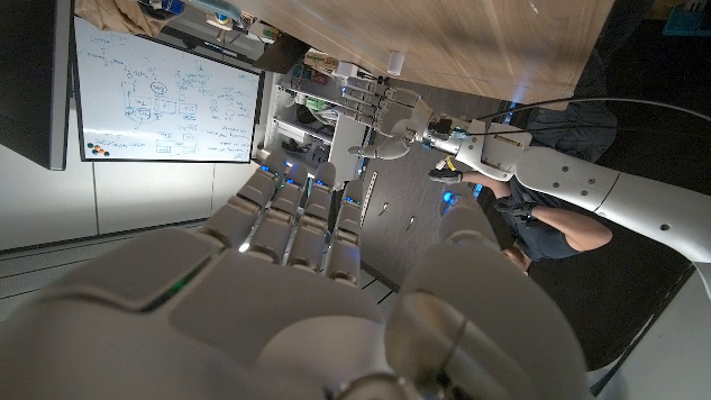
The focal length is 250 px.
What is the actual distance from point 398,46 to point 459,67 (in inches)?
6.17

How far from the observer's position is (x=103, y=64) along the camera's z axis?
148.8cm

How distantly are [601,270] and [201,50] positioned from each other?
11.278 feet

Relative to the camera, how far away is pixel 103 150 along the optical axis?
162.8 centimetres

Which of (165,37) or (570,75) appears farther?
(165,37)

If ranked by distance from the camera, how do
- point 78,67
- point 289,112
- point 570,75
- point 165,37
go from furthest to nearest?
point 289,112
point 165,37
point 78,67
point 570,75

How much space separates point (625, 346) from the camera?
1.981 m

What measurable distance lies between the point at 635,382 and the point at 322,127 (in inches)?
125.55

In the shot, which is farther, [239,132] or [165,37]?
[239,132]

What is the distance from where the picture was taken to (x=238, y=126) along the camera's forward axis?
2.240m

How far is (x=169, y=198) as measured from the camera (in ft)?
7.386

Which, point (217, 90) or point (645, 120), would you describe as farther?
point (217, 90)

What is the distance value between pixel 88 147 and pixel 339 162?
1731 mm

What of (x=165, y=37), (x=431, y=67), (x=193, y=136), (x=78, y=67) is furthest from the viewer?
(x=193, y=136)

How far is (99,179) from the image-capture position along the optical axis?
6.040 ft

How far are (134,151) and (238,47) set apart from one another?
3.527 ft

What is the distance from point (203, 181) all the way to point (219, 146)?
18.67 inches

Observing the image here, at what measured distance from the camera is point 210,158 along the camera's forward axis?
7.102 feet

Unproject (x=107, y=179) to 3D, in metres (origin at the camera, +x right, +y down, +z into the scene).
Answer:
(-1.911, -0.147, 1.878)

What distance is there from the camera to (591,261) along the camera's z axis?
1.997 metres

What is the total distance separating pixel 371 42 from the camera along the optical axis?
2.016 feet

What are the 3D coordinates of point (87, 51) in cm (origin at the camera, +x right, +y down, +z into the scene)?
(-154.5, -79.0, 141.9)

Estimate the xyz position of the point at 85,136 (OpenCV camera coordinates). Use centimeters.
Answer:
(-170.1, -36.9, 154.3)
